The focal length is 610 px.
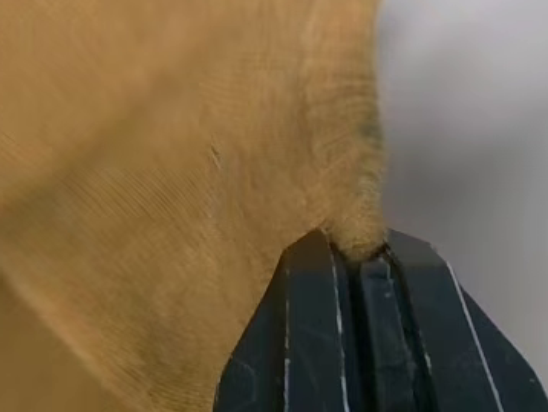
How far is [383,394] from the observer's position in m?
0.062

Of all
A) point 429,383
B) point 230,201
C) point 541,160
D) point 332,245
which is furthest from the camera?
point 541,160

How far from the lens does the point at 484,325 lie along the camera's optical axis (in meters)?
0.067

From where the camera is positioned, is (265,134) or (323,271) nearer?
(323,271)

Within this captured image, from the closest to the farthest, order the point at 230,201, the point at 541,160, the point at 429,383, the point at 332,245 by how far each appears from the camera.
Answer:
the point at 429,383, the point at 332,245, the point at 230,201, the point at 541,160

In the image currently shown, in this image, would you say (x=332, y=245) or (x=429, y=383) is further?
(x=332, y=245)

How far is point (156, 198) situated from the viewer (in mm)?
111

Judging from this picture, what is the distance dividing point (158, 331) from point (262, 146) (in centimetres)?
3.7

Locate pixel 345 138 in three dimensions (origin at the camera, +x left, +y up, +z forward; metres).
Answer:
(-0.011, 0.011, 0.095)

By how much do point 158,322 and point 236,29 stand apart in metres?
0.056

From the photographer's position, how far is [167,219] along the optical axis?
0.110m

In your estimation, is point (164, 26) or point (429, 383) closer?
point (429, 383)

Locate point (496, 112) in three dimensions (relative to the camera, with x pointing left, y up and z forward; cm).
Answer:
(-6.1, 2.5, 16.2)

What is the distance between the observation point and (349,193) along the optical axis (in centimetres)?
9.1

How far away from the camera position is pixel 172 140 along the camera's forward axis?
11.3 cm

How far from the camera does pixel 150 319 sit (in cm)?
10.8

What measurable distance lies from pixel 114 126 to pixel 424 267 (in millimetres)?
71

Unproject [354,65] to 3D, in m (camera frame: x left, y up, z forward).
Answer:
(-0.014, 0.024, 0.103)

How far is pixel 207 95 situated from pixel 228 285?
0.117ft

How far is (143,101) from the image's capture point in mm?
118

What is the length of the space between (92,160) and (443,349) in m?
0.080

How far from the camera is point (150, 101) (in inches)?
4.61

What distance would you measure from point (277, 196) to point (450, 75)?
0.091 m
